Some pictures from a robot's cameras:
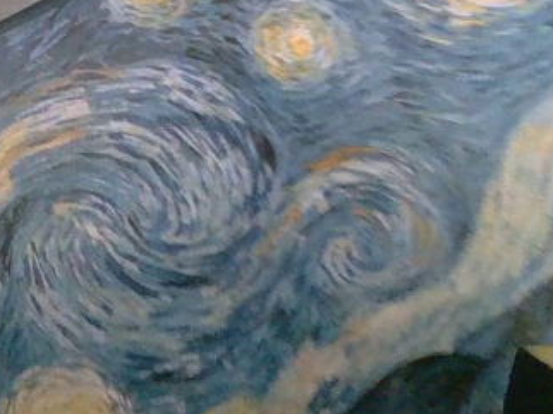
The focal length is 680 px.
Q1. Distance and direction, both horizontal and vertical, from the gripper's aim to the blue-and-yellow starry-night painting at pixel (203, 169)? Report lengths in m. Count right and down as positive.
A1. 0.000, -0.018

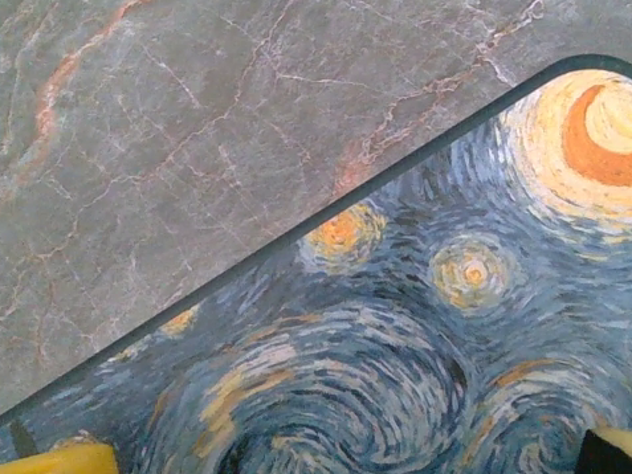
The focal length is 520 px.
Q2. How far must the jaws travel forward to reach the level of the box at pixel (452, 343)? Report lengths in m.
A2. 0.013

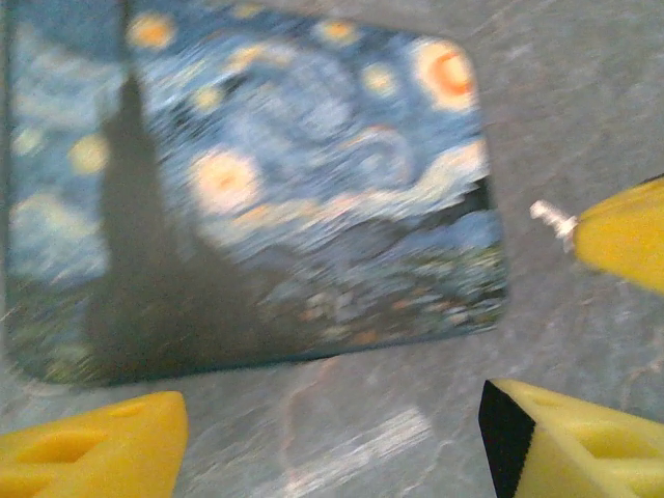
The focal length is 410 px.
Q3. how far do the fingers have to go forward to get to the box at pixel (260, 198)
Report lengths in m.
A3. 0.062

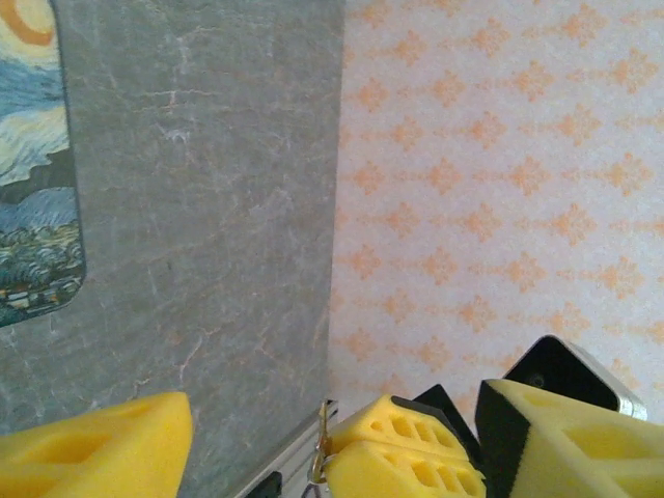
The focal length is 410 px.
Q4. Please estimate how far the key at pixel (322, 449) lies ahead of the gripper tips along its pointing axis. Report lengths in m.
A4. 0.022

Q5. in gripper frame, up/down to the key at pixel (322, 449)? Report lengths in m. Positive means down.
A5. 0.045

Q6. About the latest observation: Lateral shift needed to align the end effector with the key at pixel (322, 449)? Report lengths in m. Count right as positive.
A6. -0.003

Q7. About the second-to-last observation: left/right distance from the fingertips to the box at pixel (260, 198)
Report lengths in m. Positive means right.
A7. -0.024

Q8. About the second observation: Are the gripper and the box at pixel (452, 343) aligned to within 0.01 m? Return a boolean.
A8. false

